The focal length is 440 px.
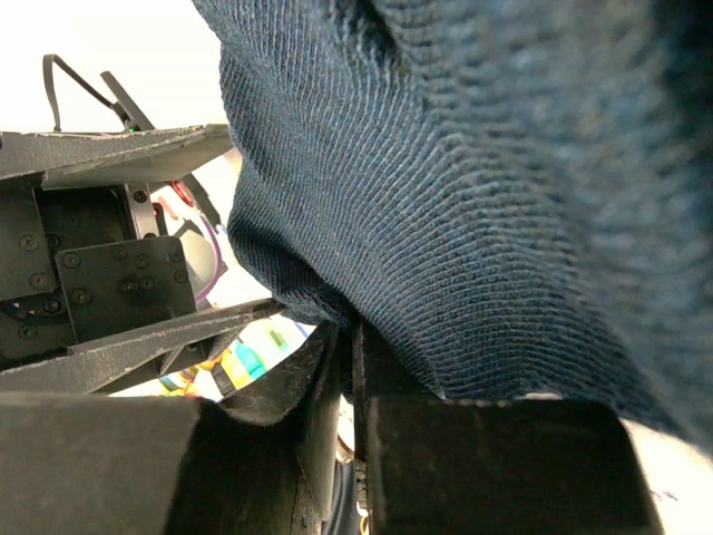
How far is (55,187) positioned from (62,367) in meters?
0.06

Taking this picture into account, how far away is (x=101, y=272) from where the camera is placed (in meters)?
0.18

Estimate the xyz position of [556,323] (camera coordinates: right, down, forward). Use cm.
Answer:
(2.9, 0.9, 6.6)

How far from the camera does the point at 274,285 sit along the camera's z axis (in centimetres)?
14.1

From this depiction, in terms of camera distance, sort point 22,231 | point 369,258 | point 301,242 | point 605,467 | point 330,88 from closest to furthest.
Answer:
point 605,467 → point 330,88 → point 369,258 → point 301,242 → point 22,231

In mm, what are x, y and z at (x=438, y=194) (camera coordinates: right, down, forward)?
(12, -11, 70)

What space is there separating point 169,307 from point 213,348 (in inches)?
1.12

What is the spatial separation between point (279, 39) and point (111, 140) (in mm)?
98

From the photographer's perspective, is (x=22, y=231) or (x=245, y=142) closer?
(x=245, y=142)

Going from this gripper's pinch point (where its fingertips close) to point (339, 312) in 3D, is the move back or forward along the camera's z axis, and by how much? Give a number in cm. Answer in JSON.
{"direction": "back", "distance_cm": 2.2}

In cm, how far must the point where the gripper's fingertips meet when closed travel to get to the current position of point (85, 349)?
9.3

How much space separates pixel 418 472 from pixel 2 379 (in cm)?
17.3

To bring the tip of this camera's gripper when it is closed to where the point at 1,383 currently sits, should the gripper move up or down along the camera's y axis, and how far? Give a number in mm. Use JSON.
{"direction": "down", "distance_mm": 22}

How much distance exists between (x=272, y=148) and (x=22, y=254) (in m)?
0.13

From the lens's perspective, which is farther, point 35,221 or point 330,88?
point 35,221

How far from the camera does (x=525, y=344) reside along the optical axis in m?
0.07

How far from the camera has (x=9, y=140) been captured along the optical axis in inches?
5.69

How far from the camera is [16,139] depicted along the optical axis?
14.4 centimetres

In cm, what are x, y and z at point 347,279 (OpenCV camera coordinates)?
(-0.5, 0.4, 11.3)

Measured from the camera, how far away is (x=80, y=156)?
14.4cm

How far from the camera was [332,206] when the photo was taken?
9.9 cm

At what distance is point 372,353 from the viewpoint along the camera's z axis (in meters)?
0.10

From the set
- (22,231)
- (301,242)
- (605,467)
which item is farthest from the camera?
(22,231)

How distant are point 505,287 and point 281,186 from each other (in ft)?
0.21

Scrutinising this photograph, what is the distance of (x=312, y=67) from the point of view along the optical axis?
2.84 inches

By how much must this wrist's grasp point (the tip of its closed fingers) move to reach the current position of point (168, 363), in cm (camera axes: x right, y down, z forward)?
(-7.8, 2.3, 3.5)

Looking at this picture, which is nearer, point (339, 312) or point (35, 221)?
point (339, 312)
